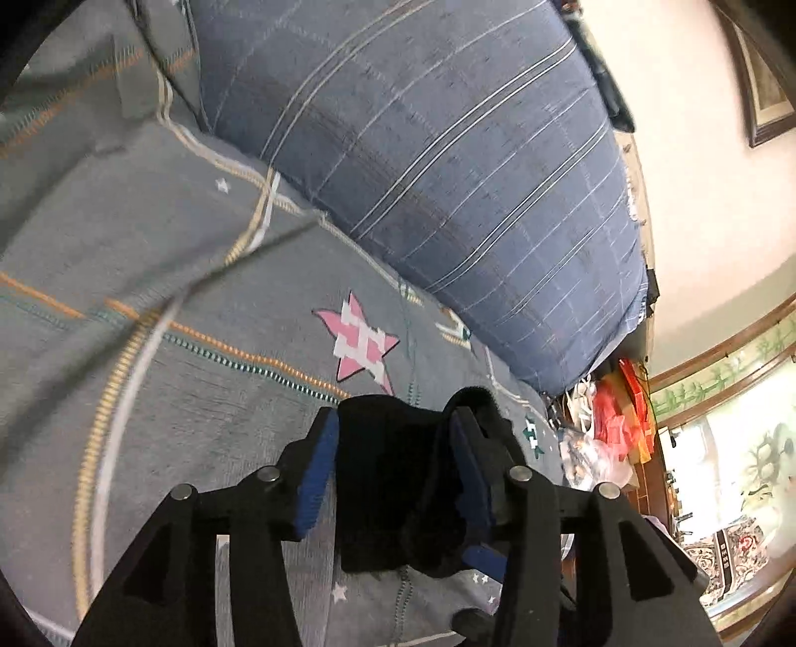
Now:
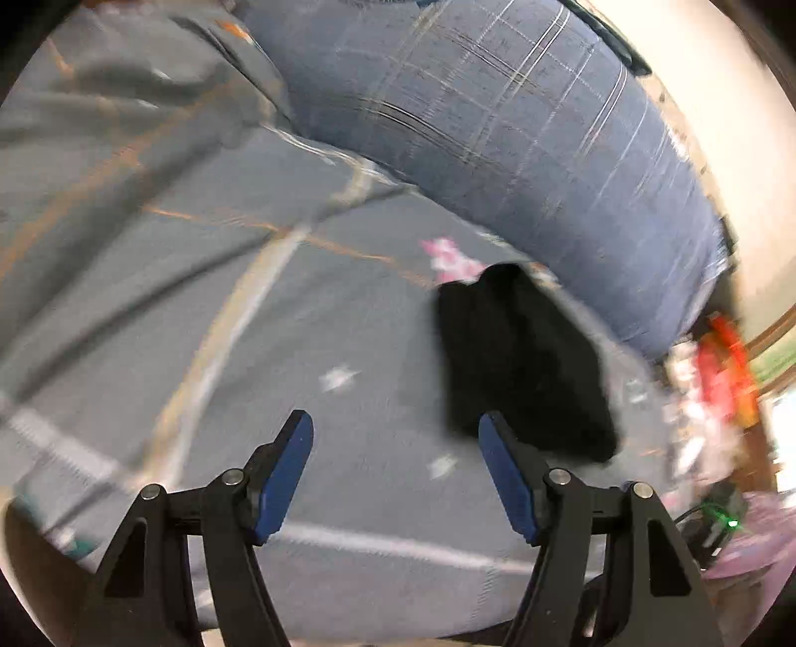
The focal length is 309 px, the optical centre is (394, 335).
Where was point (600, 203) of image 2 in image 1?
[532, 255]
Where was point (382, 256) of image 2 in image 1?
[267, 352]
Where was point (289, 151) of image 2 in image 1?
[177, 161]
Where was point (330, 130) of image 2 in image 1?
[239, 128]
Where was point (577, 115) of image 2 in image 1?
[539, 161]
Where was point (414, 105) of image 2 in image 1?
[349, 112]
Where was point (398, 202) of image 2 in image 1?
[302, 244]
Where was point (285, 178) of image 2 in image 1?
[158, 217]
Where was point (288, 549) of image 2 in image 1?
out of view
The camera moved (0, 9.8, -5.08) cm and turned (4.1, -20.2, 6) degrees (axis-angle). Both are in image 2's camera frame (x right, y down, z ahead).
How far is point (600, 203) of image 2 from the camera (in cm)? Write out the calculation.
In image 1: (532, 255)
Lens distortion: too large to triangulate
Estimated depth: about 41.6 cm
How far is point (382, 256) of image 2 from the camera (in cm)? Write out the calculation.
In image 1: (267, 352)
Lens distortion: too large to triangulate
Estimated depth: about 25.9 cm
